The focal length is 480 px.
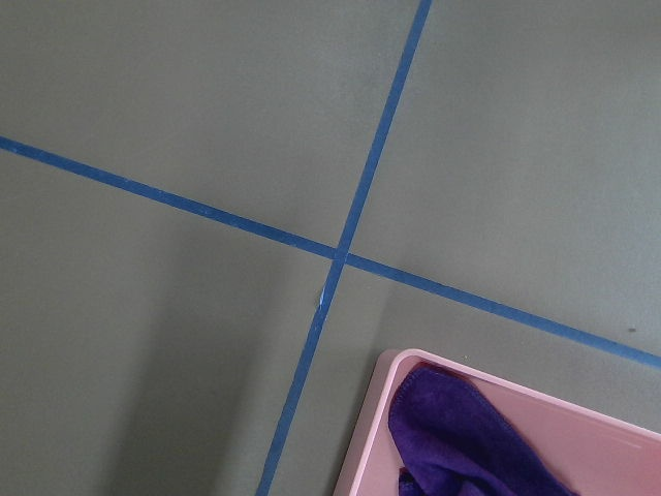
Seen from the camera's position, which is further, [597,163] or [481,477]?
[597,163]

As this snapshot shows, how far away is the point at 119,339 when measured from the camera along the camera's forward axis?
39.1cm

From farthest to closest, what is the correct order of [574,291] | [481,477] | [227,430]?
1. [574,291]
2. [227,430]
3. [481,477]

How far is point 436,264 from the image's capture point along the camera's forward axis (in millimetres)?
412

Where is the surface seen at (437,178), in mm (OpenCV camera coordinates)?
(93, -60, 419)

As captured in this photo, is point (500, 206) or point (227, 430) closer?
point (227, 430)

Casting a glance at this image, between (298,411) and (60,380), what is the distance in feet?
0.64

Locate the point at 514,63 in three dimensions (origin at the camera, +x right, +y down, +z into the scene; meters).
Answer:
(0.166, -0.166, 0.434)

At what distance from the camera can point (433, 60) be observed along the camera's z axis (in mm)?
430

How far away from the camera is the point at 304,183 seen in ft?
1.35

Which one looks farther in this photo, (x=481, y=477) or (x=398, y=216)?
(x=398, y=216)

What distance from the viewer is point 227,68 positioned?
419 mm

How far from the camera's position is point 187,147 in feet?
1.34

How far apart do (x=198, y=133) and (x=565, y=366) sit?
373 millimetres

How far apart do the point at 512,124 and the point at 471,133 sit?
39 mm

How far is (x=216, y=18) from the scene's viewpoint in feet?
1.39

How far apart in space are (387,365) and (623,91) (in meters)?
0.34

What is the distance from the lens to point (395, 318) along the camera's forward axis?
1.330ft

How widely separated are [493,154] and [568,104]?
0.09 meters

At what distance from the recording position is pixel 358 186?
0.41 m

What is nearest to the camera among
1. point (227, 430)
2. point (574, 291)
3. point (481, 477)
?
point (481, 477)

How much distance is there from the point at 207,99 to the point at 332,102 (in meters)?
0.11

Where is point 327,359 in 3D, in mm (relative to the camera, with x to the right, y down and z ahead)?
(-3, 94, 399)
